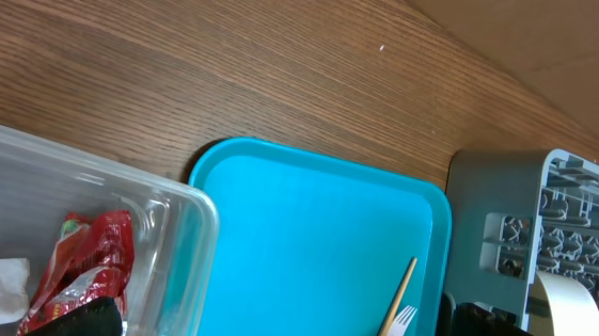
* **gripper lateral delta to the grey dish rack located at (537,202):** 242 mm to the right
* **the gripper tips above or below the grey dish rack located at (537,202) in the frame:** below
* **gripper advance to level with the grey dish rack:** 223 mm
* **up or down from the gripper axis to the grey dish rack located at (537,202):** down
